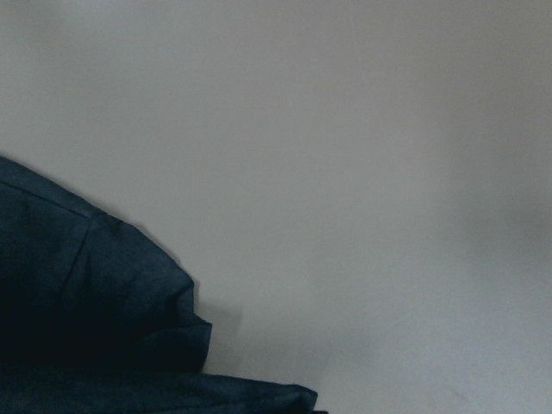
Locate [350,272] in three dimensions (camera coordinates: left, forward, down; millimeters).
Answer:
(-42, 230, 39)

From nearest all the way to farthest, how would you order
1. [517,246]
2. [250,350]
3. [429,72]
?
[250,350] < [517,246] < [429,72]

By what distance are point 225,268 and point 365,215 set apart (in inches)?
3.49

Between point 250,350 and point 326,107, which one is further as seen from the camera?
point 326,107

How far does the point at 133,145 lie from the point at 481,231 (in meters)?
0.217

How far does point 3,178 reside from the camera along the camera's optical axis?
0.223 meters

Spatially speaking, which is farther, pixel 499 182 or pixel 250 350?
pixel 499 182

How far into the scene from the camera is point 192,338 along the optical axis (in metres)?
0.202

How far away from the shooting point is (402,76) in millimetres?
268

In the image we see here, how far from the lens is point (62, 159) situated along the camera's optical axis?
9.17 inches

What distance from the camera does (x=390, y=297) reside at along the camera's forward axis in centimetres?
22.8

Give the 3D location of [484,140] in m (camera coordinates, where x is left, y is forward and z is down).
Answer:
(-0.135, 0.260, -0.043)

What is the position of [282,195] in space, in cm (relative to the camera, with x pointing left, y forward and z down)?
(-0.3, 23.9, -0.6)

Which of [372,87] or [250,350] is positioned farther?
[372,87]

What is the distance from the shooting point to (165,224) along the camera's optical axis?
8.98 inches

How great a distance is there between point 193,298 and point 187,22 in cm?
17.9

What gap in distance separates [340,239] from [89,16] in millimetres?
216

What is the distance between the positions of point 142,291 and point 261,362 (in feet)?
0.244

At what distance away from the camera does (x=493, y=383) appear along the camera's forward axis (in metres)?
0.221

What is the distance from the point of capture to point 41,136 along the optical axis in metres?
0.235

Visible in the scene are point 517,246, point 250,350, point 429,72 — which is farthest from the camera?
point 429,72

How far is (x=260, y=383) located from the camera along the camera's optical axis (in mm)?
199
